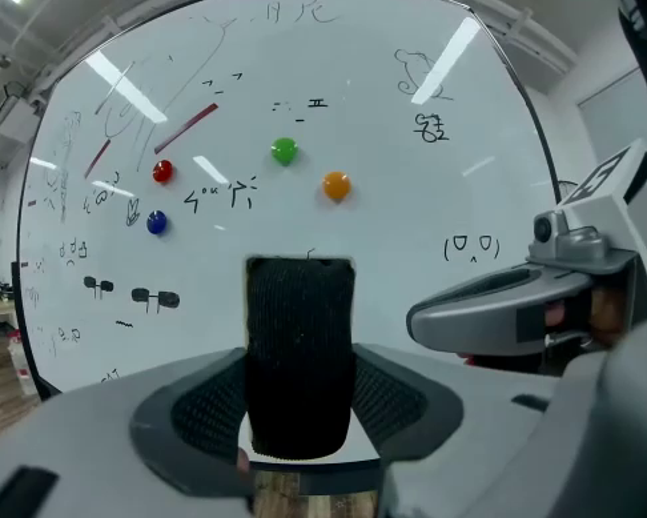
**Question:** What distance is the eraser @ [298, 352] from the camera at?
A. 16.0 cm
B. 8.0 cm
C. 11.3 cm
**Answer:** B.

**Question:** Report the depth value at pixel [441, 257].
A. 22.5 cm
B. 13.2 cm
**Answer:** A.

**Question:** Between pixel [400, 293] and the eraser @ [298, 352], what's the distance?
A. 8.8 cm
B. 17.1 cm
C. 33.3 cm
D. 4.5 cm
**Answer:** B.

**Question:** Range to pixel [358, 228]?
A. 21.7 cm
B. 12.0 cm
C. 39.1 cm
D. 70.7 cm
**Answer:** A.

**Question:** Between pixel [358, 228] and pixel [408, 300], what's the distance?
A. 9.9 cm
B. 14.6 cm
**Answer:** A.

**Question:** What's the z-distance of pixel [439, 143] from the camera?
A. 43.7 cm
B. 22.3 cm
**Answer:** B.

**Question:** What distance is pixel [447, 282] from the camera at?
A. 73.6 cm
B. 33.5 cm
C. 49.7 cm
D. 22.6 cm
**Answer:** D.

